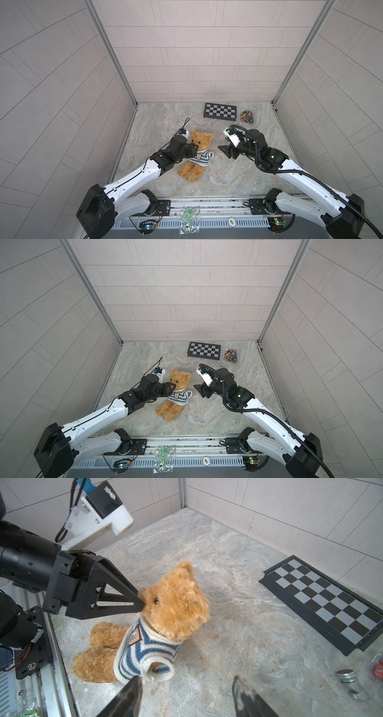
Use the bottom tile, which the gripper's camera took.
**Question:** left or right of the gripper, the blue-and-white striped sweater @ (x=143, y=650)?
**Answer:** left

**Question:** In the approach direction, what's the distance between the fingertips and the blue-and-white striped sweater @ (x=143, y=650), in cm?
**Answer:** 9 centimeters

